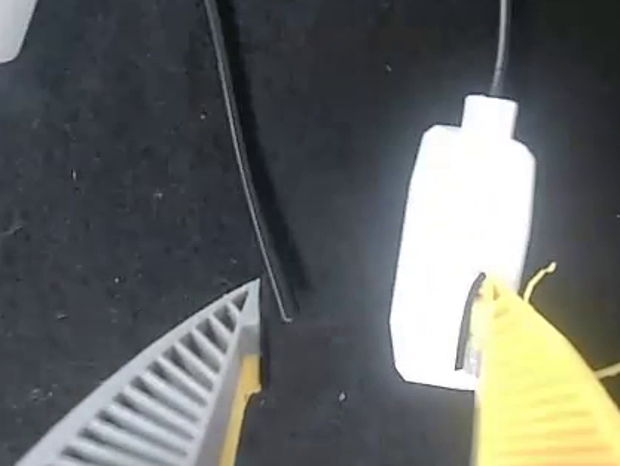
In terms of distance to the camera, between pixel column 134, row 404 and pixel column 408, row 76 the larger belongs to pixel column 408, row 76.
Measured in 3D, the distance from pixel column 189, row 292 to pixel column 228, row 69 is 5.4 cm.
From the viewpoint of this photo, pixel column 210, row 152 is 15.2 cm away.
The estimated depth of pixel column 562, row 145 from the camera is 14.4 cm.
